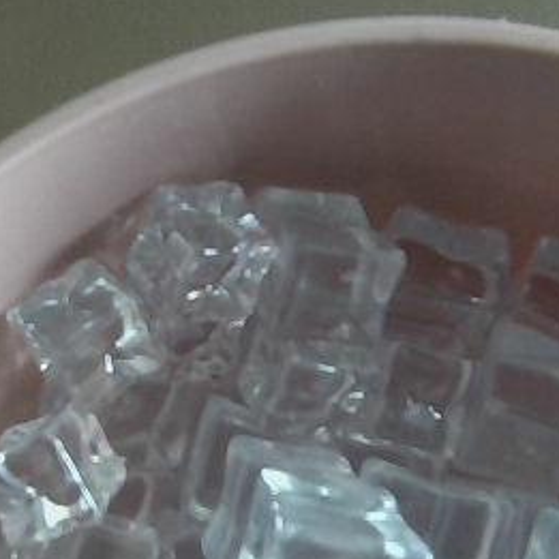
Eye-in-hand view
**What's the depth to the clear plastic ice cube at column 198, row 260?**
17.5 centimetres

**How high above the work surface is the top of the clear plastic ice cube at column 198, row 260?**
5.8 centimetres

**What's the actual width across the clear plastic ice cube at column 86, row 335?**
2.0 centimetres

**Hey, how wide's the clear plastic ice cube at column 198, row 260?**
2.5 centimetres

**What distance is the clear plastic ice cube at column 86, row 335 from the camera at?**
17.5 centimetres

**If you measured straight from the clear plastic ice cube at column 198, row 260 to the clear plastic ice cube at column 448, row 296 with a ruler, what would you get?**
4.7 centimetres

